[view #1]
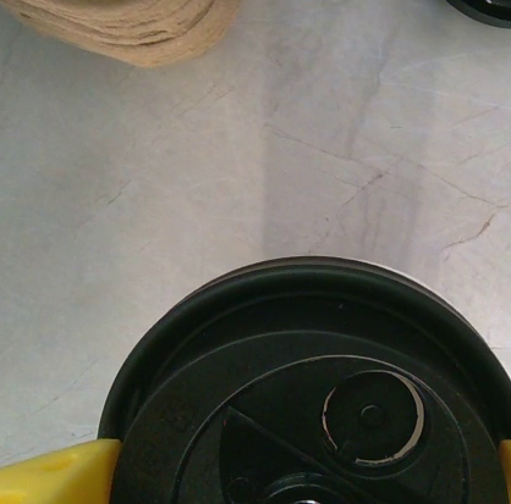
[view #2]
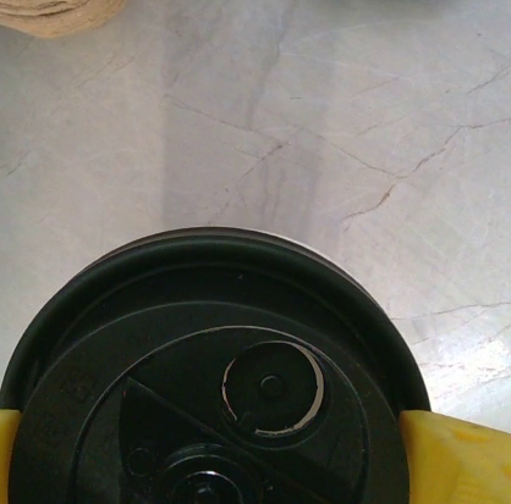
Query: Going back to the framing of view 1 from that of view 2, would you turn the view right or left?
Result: Left.
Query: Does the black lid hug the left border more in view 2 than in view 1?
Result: Yes.
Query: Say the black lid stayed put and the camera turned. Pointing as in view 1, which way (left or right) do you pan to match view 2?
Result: Right.
